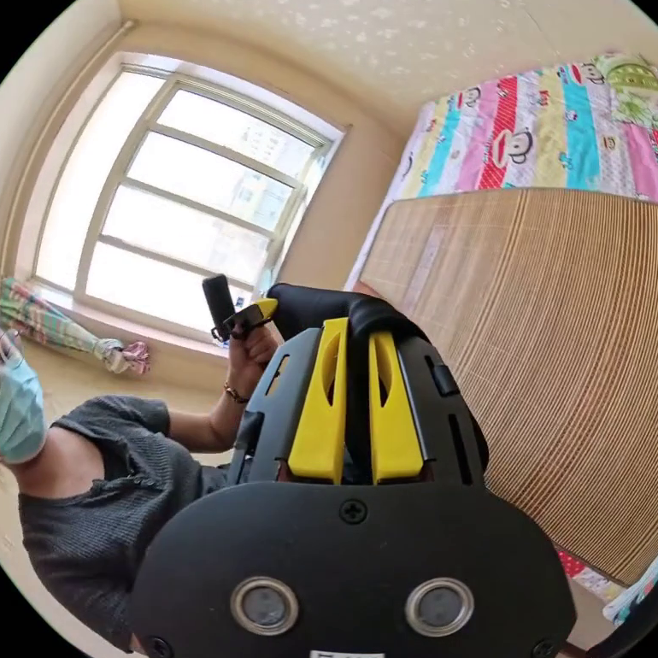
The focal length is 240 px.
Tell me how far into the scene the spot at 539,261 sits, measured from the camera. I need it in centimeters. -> Depth: 42.5 cm.
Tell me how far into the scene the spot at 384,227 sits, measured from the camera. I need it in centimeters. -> Depth: 106.1 cm.
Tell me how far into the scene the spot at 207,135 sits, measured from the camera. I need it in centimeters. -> Depth: 116.2 cm.
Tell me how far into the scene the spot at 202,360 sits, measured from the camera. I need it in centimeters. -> Depth: 149.9 cm.
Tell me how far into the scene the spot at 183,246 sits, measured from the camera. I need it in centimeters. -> Depth: 138.0 cm.
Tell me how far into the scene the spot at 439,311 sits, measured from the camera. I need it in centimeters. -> Depth: 70.8 cm.
